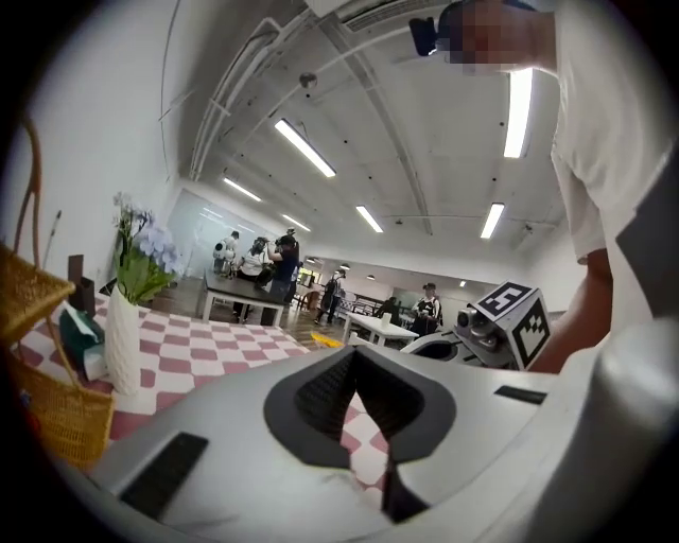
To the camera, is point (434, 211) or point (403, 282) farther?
point (403, 282)

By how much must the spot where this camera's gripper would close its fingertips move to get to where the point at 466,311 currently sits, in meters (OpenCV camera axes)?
(0.134, 0.001, 0.058)

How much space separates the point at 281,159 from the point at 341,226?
3018 mm

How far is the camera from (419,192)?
293.7 cm

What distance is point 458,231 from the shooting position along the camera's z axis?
154.80 inches

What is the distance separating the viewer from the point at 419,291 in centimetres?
472.3

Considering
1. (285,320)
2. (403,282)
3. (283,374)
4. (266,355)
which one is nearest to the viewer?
(283,374)

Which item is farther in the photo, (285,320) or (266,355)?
(285,320)

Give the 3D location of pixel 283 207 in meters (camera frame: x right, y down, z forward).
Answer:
(-2.256, -2.041, 5.063)

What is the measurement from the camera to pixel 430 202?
3.25 m

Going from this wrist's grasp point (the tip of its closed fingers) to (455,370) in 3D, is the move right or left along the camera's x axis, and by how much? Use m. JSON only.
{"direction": "right", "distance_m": 0.040}

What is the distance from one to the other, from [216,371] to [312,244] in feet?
19.58

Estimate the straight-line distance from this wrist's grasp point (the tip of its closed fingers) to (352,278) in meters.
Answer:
5.53

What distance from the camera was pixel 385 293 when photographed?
16.770ft

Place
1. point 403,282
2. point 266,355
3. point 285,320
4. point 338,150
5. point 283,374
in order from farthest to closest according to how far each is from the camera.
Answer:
1. point 403,282
2. point 285,320
3. point 338,150
4. point 266,355
5. point 283,374

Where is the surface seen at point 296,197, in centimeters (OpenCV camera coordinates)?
(-178.2, -231.5, 496.6)

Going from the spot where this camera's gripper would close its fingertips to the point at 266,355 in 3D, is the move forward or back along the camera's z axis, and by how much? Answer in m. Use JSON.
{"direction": "forward", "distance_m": 0.392}

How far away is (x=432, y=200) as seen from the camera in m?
3.19

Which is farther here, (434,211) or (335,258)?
(335,258)

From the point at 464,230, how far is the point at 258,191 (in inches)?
238.92

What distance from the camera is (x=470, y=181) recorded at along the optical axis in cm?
225.2

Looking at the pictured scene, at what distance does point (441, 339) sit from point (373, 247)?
5.04 meters

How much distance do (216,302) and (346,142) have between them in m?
3.83

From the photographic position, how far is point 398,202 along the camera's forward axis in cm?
374.5

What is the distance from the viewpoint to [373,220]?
365.7 centimetres

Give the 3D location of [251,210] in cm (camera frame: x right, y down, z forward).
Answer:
(-305.9, -177.0, 441.2)

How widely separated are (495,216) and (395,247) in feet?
9.77
